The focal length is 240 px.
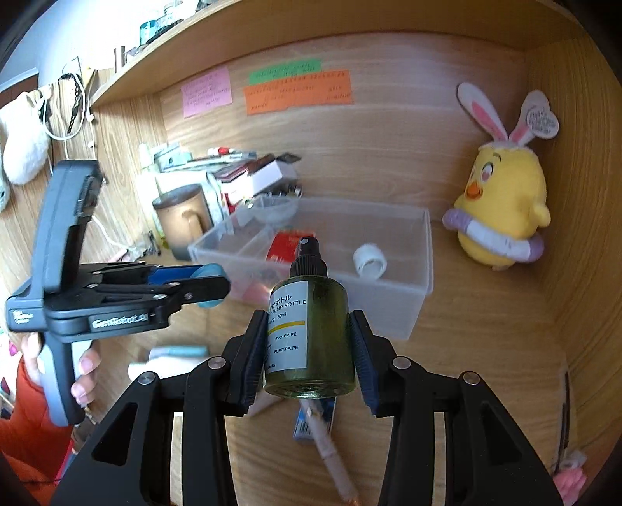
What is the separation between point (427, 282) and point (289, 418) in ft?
0.51

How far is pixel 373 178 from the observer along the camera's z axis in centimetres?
40.2

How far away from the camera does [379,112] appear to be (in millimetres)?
332

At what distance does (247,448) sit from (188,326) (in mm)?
166

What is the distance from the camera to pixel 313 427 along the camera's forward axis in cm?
14.2

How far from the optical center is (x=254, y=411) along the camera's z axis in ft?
0.55

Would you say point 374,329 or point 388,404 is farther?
point 374,329

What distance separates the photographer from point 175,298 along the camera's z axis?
0.13 m

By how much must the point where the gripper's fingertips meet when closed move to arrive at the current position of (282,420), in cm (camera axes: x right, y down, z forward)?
(-2.1, 9.5, 3.5)

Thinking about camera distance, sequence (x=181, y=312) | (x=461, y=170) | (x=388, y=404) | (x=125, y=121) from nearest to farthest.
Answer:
(x=388, y=404) < (x=181, y=312) < (x=461, y=170) < (x=125, y=121)

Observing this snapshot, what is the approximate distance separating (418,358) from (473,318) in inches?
3.47

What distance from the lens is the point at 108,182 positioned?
366 millimetres

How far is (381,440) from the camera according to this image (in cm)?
13.9

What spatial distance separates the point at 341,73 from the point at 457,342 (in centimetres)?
41.9

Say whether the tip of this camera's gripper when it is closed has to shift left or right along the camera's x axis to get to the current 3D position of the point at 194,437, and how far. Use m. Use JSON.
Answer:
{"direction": "left", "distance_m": 0.029}

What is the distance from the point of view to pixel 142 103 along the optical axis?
0.38 meters

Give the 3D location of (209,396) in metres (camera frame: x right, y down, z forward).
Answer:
(-0.028, 0.040, 0.058)

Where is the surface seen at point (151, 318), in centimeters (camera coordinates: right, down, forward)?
(-8.6, 3.3, 11.0)

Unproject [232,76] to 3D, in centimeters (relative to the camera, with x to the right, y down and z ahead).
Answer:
(-14.8, -36.3, 36.2)

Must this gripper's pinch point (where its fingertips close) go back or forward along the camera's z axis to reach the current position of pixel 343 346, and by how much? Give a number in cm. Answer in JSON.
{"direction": "back", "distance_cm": 3.6}

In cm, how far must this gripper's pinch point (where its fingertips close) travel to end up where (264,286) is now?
12.6

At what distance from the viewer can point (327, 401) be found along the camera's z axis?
16.7 centimetres

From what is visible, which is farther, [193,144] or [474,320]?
[193,144]

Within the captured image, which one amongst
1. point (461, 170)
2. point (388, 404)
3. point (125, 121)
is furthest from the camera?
point (125, 121)

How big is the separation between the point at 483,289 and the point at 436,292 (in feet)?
0.24

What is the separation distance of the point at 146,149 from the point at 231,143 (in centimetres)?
18.6

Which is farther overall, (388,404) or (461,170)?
(461,170)
